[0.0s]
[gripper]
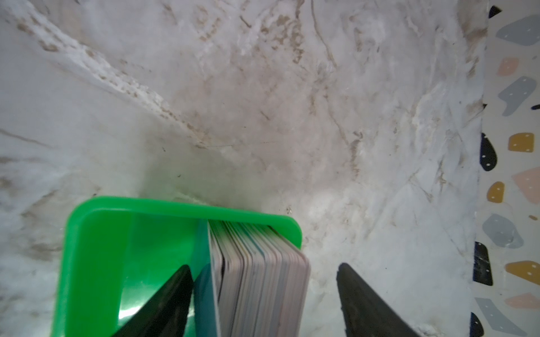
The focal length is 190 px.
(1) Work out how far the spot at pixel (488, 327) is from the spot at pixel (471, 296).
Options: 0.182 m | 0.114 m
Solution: 0.114 m
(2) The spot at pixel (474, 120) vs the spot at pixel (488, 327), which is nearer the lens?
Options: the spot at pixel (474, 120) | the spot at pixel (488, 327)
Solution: the spot at pixel (474, 120)
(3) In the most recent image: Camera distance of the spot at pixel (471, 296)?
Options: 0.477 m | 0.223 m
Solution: 0.223 m
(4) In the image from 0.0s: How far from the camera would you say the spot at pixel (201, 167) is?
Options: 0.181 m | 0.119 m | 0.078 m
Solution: 0.119 m
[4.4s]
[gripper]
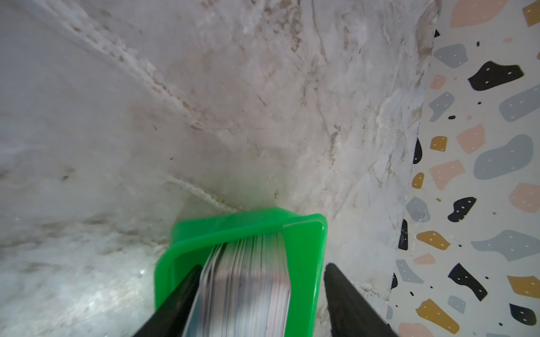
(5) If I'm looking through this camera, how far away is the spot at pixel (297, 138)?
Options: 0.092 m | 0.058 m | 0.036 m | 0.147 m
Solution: 0.147 m
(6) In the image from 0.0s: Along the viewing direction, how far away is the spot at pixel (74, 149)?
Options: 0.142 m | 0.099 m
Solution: 0.099 m
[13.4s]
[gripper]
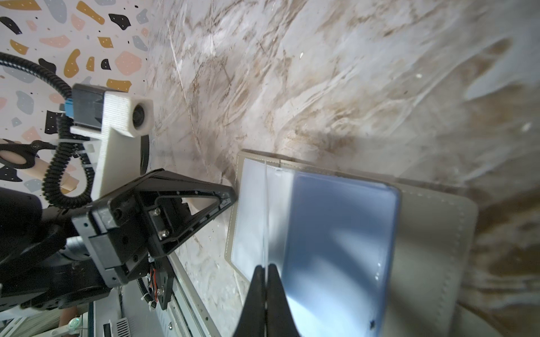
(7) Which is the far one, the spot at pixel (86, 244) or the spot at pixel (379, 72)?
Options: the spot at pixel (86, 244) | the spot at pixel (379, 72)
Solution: the spot at pixel (86, 244)
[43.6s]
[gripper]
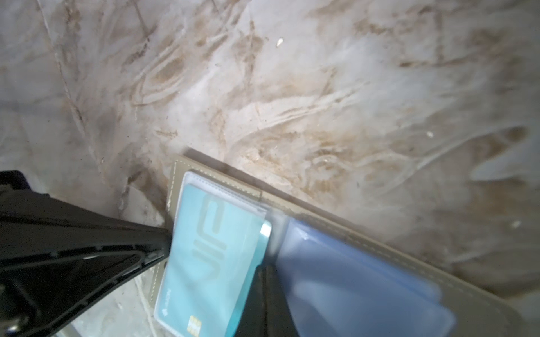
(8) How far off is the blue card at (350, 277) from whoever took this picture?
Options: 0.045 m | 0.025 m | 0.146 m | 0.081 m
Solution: 0.081 m
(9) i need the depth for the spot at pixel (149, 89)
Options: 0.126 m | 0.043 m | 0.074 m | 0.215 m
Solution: 0.126 m
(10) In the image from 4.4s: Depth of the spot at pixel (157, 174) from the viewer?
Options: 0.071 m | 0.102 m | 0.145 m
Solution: 0.102 m
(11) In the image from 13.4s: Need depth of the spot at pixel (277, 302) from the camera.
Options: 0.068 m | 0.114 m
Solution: 0.068 m
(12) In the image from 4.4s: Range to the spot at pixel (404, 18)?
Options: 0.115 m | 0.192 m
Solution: 0.192 m
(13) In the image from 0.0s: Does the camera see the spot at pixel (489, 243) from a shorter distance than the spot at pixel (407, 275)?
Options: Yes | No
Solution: No
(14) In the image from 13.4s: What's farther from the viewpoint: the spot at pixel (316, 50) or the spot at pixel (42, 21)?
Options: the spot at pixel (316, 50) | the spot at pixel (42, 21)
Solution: the spot at pixel (42, 21)
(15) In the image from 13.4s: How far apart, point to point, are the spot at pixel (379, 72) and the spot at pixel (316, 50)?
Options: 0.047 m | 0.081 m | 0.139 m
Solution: 0.047 m
